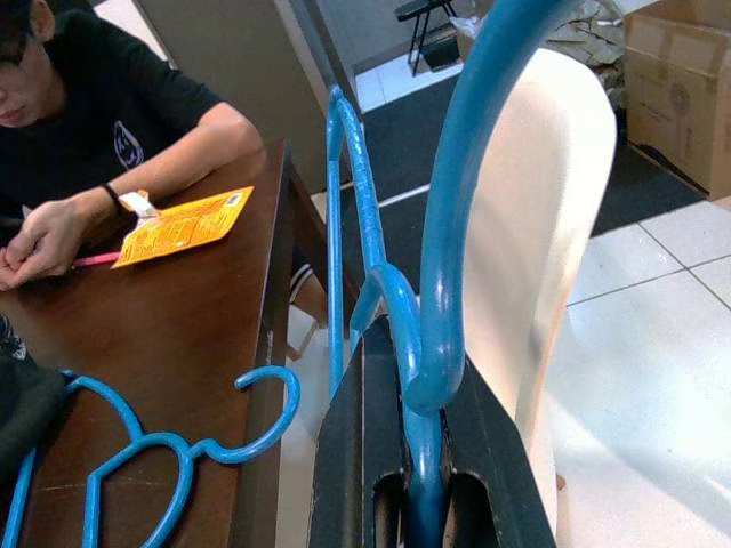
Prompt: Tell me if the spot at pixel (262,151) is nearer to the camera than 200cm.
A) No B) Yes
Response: B

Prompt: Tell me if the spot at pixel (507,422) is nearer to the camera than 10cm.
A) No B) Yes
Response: B

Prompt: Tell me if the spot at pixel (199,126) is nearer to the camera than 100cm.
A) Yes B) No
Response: A

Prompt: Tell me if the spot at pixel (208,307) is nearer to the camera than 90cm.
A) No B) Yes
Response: B

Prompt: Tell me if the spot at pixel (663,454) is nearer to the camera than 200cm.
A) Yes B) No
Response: A

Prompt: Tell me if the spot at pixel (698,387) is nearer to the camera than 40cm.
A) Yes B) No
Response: B

